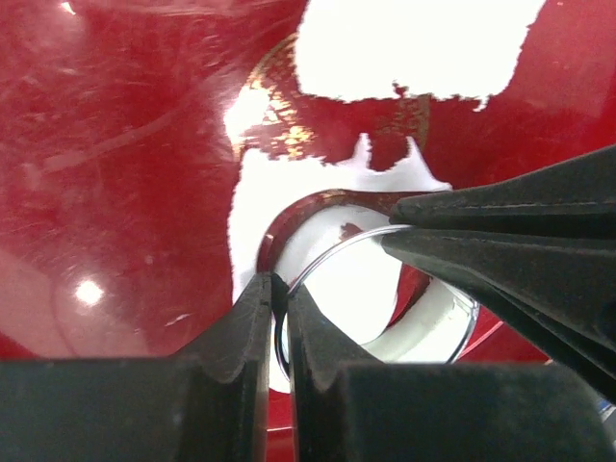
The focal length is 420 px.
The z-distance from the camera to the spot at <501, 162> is 170 mm.
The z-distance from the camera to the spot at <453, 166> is 162 mm.
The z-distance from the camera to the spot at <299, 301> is 114 mm.
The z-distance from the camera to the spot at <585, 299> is 74 mm.
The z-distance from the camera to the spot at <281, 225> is 149 mm.
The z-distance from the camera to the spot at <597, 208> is 79 mm.
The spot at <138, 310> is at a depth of 145 mm.
